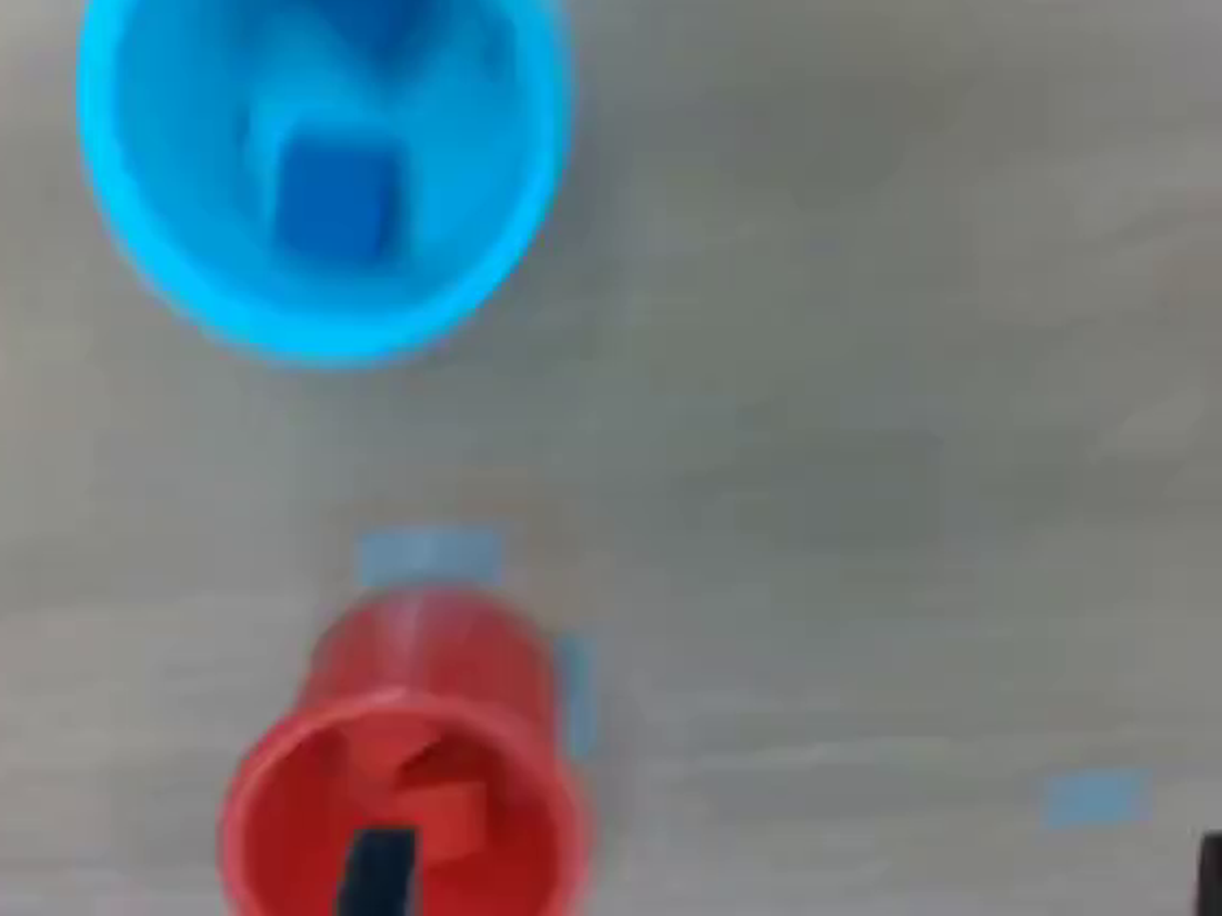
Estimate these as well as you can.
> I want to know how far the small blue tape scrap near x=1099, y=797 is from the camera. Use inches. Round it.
Its depth is about 16 inches.
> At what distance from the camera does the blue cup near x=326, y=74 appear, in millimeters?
Approximately 331 millimeters.
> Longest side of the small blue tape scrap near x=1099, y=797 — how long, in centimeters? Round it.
It measures roughly 3 centimeters.
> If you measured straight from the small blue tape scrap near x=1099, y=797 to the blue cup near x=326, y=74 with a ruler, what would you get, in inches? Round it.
Estimated: 12 inches.
